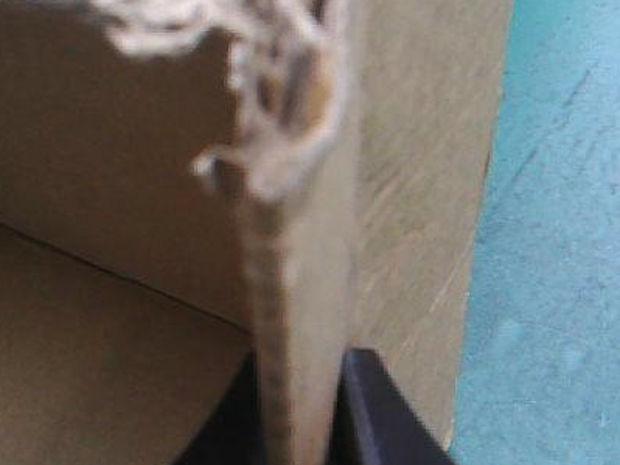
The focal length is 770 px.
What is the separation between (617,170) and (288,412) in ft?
0.854

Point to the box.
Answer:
(38, 145)

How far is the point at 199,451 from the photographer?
89 mm

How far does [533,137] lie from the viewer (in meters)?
0.324

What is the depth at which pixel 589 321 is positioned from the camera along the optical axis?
0.876ft

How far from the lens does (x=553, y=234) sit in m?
0.291

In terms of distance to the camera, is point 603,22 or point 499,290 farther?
point 603,22

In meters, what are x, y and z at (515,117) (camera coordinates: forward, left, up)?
(0.333, -0.089, 0.050)

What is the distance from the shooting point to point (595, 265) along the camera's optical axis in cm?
28.1

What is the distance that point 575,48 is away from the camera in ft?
1.174

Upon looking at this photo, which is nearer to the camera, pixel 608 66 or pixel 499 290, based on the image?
pixel 499 290

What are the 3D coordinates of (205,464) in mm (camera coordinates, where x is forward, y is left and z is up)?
(86, 11, -25)

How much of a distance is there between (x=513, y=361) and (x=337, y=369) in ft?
0.566

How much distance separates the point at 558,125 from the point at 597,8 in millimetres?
86

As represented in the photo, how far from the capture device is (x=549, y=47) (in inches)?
14.19

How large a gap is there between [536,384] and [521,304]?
31mm

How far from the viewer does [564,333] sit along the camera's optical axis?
265mm
